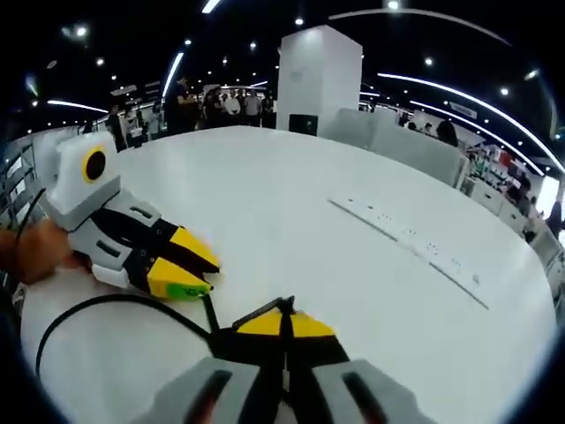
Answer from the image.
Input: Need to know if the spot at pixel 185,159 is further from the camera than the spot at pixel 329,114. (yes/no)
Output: no
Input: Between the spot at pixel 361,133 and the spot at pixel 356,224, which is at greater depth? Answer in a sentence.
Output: The spot at pixel 361,133 is further away.
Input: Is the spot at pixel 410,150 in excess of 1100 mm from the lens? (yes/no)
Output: no
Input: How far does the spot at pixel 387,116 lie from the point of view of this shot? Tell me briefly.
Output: Maybe 1654 mm.
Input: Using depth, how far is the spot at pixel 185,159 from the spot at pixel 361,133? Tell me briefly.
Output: Estimated: 1344 mm.
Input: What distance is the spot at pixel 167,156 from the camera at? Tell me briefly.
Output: About 556 mm.
